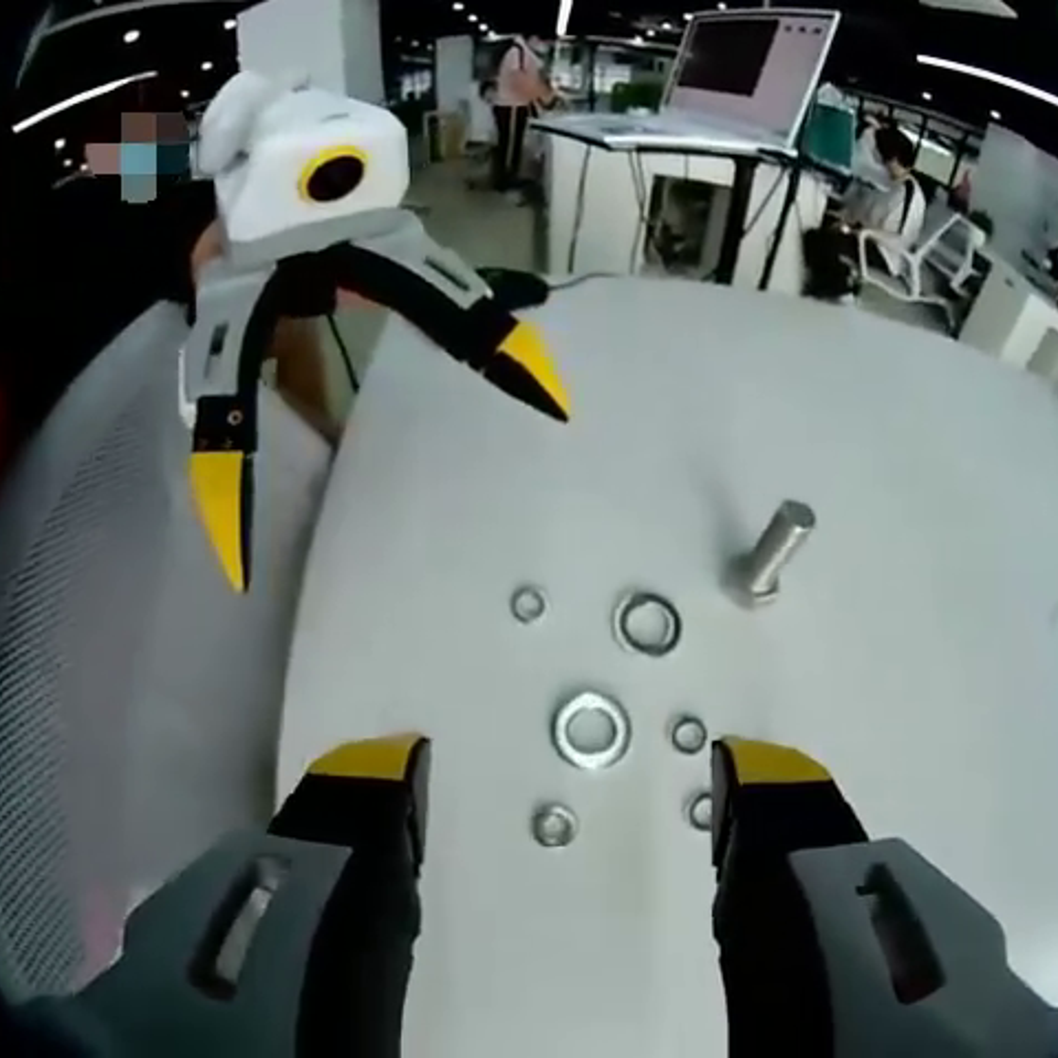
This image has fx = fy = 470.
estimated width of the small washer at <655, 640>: 4 cm
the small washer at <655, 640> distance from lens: 22 cm
